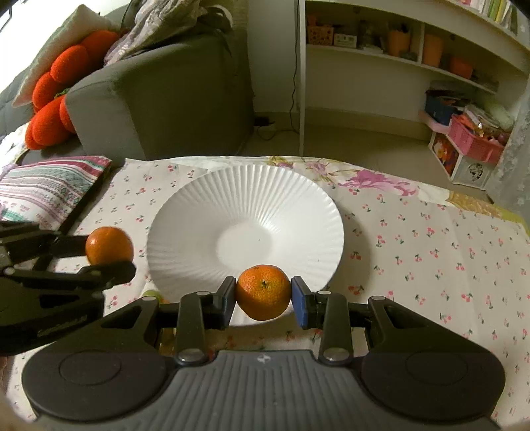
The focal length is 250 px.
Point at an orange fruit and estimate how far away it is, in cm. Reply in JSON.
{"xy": [264, 286], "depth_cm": 13.2}
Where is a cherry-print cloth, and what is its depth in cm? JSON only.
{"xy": [459, 267], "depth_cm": 24.6}
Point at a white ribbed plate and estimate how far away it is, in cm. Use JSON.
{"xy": [234, 219], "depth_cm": 30.8}
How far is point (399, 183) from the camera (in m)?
0.35
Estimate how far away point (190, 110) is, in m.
0.53
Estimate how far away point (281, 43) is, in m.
0.87
